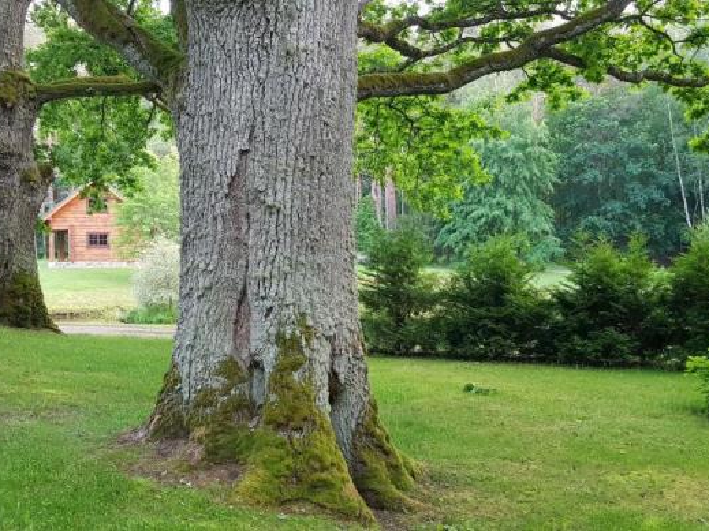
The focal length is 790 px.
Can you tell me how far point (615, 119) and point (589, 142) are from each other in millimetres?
2700

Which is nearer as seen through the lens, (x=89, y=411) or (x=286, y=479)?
(x=286, y=479)

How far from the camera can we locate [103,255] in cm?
5684

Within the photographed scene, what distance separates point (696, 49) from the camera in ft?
41.0

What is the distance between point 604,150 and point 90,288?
39463 millimetres

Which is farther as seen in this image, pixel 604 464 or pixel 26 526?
pixel 604 464

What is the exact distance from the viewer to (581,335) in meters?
17.1

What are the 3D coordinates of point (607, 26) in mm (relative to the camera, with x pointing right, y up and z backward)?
(3813, 3617, -12119)

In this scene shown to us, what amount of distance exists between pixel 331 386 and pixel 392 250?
13.0m

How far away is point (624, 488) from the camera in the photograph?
6.57m

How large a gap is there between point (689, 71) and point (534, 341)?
7.00m

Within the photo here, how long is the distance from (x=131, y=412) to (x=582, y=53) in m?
8.40

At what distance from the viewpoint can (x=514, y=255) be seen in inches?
699

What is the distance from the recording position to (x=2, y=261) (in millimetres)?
15010

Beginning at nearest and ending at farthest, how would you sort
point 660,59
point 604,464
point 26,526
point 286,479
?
point 26,526 < point 286,479 < point 604,464 < point 660,59

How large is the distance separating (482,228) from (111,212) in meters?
28.4

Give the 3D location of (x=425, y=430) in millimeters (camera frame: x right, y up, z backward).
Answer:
(750, -1756, -8409)

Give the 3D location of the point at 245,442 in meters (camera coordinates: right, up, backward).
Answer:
(-0.75, -1.22, -5.37)

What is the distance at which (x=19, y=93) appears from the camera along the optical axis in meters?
14.9

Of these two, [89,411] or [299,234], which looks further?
[89,411]

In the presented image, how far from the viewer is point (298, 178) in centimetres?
557

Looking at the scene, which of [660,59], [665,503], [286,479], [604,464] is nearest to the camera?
[286,479]

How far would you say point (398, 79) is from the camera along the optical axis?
10818mm
